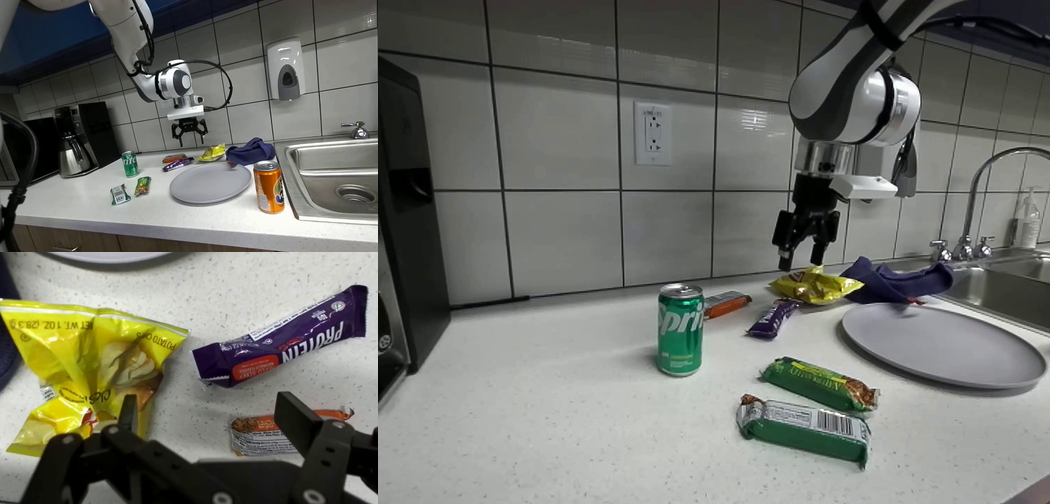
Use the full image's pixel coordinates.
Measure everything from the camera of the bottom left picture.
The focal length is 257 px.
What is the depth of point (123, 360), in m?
0.21
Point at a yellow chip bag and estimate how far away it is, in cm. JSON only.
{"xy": [78, 352], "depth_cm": 17.8}
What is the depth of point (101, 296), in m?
0.21
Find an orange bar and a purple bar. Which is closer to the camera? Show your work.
Orange bar: at (257, 437), depth: about 25.1 cm
Purple bar: at (282, 346), depth: about 20.4 cm
Comparison: 20.4 < 25.1
Closer: purple bar
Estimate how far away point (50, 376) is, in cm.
20.1
